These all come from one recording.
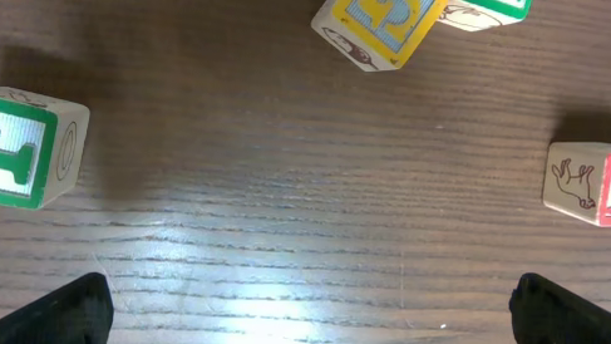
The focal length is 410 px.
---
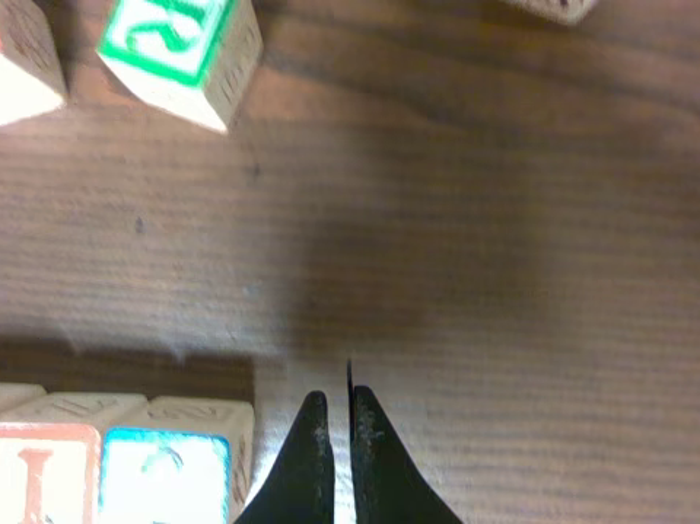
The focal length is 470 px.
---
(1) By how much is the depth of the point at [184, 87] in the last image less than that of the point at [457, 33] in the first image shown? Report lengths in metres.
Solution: 0.05
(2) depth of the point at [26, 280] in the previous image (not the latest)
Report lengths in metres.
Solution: 0.15
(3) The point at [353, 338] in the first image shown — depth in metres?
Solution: 0.18
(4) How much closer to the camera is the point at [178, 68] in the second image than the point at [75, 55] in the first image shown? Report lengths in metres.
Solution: 0.03
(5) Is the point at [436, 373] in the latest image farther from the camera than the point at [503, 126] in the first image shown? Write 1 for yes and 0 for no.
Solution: 0
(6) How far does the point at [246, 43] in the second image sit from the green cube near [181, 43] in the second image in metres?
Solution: 0.02
